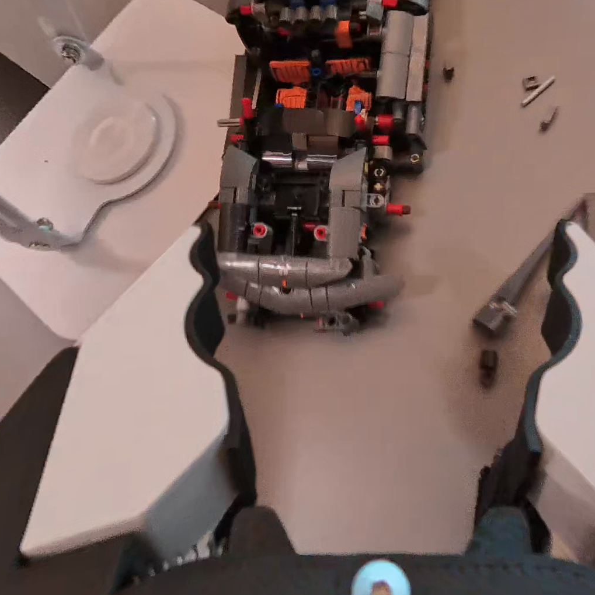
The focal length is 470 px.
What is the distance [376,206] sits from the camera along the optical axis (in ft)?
0.77

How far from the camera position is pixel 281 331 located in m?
0.27

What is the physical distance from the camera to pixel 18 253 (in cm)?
34.3

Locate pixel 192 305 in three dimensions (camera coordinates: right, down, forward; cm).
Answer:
(-2.0, 0.1, 10.2)

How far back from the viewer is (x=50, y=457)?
0.250 feet

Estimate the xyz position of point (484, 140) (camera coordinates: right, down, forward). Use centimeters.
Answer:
(10.8, -9.2, 24.9)

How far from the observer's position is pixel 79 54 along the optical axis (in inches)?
13.48

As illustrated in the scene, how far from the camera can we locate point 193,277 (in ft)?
0.36

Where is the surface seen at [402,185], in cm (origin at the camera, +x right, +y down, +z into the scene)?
(6.2, -6.7, 26.2)

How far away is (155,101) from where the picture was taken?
32.9 cm

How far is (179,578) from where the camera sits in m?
0.06

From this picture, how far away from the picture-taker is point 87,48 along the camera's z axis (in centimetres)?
34.1
